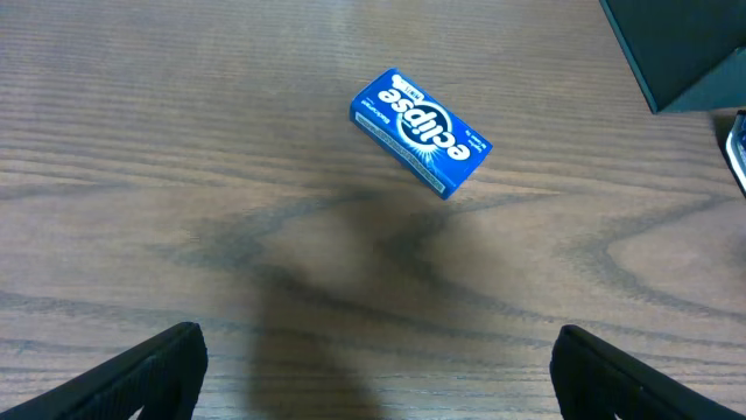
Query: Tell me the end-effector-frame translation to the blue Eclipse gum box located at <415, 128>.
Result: 2.2 centimetres to the right; 2.1 centimetres up; 13.7 centimetres forward
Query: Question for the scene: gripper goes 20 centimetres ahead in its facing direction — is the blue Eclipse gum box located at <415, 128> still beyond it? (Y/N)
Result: N
